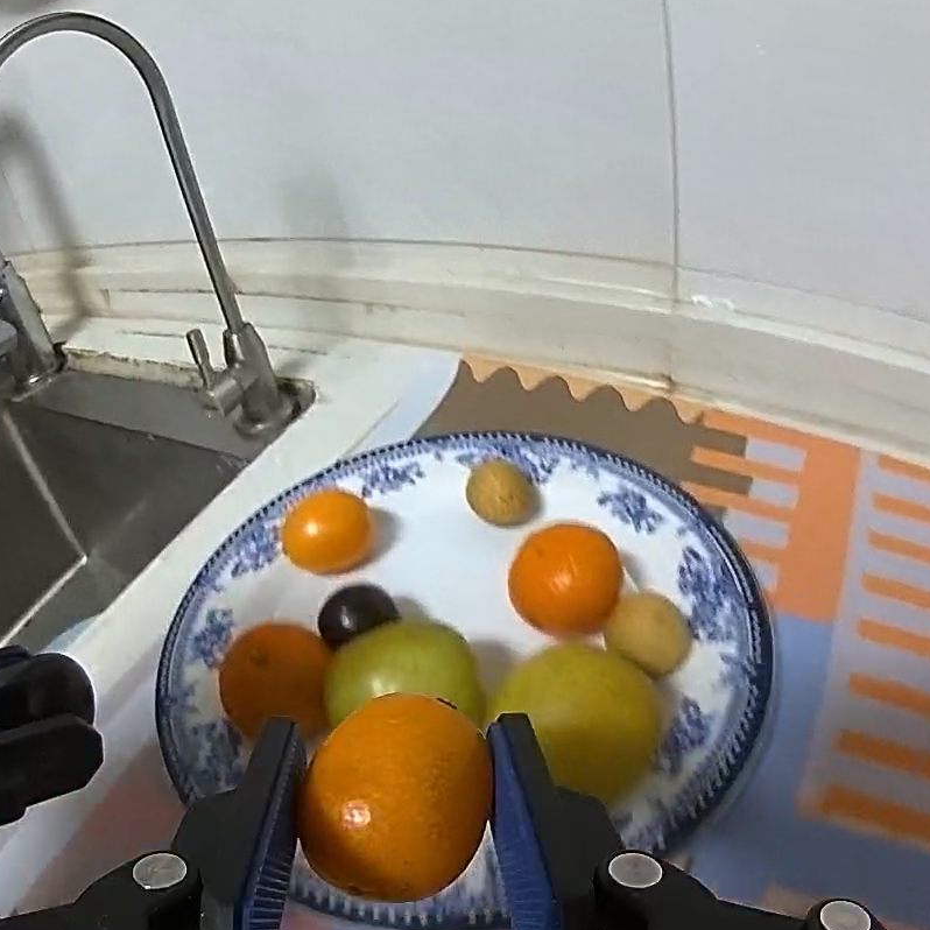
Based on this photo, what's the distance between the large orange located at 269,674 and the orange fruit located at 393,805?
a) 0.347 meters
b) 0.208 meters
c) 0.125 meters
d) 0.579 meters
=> c
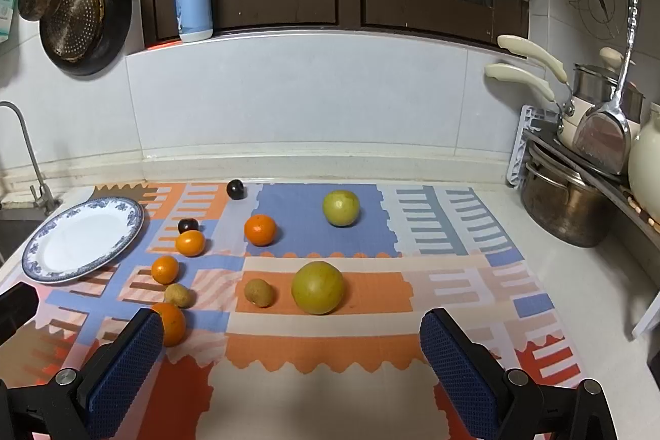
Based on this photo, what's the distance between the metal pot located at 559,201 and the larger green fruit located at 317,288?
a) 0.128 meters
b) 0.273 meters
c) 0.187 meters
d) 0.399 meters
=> d
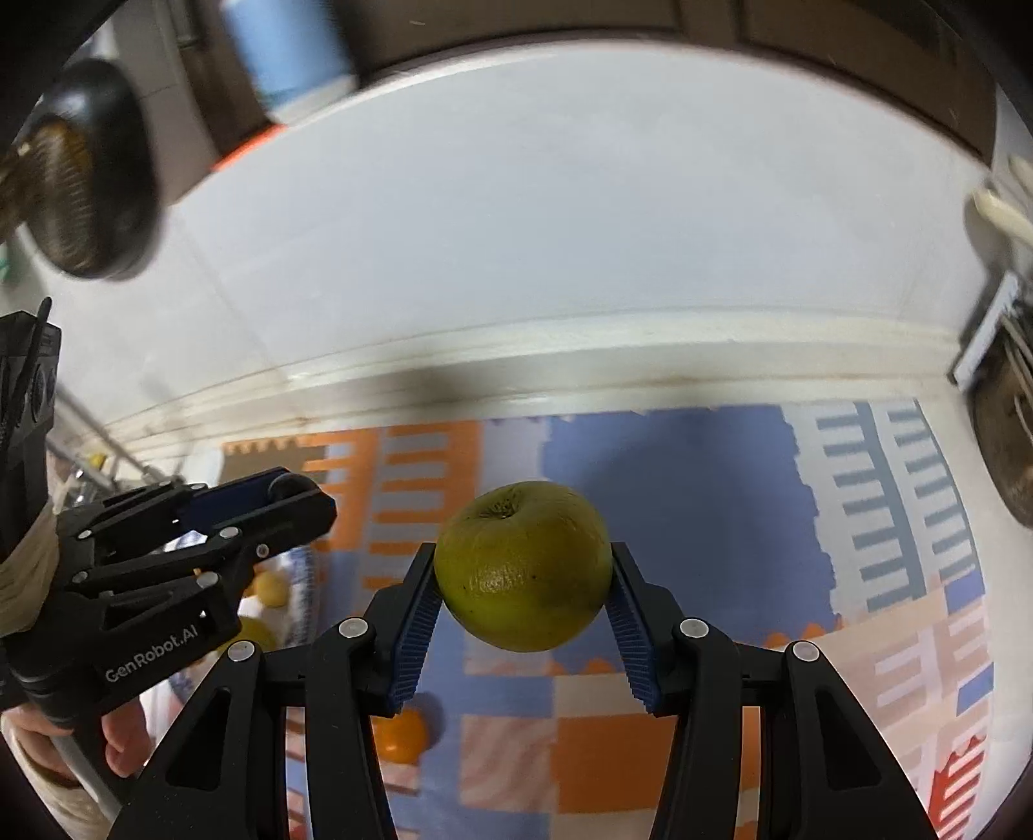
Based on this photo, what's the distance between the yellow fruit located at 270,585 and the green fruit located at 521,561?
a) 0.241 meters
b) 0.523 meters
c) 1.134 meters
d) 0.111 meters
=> a
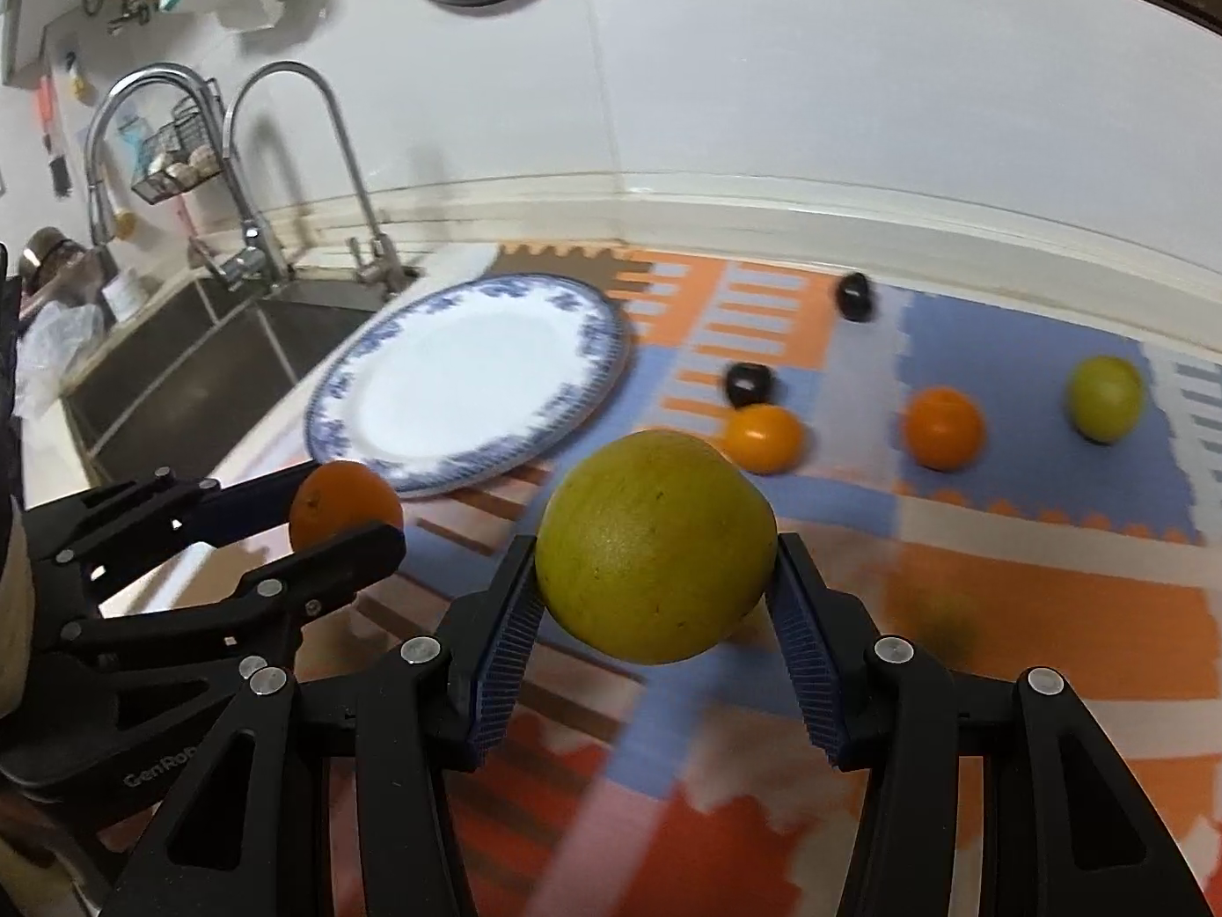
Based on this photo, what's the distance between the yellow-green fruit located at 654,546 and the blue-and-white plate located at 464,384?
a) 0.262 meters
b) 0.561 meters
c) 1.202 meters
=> a
